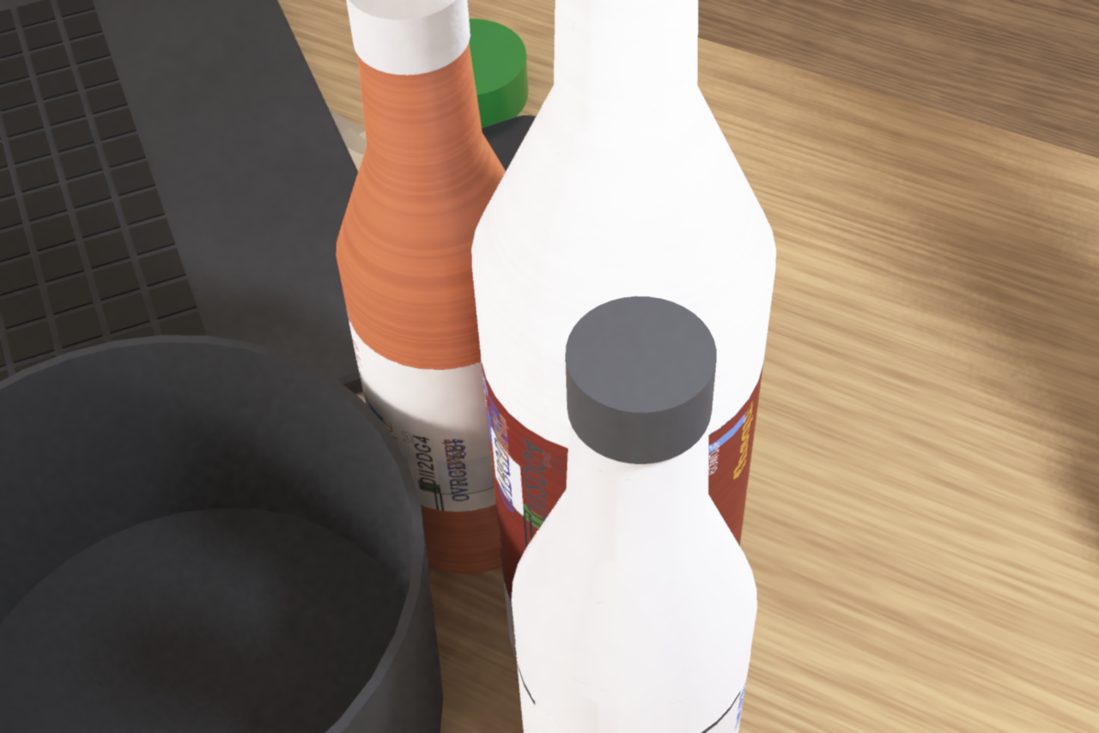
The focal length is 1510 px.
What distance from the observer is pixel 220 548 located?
53.9cm

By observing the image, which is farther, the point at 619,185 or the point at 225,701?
the point at 225,701

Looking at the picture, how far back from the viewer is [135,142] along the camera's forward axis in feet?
2.178

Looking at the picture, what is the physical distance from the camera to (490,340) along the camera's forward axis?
377 millimetres

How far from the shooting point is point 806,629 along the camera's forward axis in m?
0.517

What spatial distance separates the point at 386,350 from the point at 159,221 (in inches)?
8.96

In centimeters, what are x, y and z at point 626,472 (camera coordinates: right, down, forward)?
(1.6, 2.1, 30.5)

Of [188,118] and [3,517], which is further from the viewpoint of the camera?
[188,118]

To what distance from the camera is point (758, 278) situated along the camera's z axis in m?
0.362

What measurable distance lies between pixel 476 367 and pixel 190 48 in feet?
1.090

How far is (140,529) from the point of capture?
0.545m

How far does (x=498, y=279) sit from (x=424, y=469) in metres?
0.140

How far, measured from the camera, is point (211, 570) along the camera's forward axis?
0.533 metres

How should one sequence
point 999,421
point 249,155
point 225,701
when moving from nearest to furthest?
point 225,701, point 999,421, point 249,155

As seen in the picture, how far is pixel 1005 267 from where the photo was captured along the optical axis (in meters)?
0.620

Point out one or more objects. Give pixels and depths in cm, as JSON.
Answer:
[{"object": "bottle", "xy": [635, 542], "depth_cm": 32.2}]

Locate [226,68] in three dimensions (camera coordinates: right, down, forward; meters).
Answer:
(-0.149, -0.138, 0.696)
